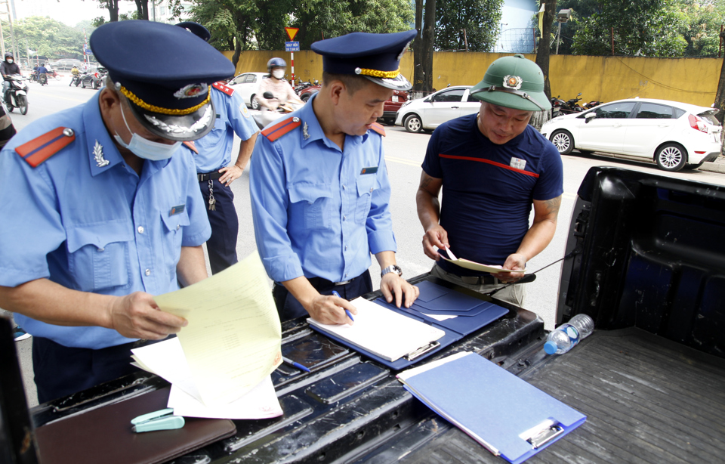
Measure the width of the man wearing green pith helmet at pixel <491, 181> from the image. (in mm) 441mm
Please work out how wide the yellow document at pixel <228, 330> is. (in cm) 22.3cm
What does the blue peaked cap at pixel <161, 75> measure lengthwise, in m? 0.286m
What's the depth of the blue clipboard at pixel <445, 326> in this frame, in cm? 150.7cm
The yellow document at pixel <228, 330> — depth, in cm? 113.7cm
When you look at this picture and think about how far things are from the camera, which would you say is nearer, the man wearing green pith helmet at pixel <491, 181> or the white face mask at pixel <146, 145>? the white face mask
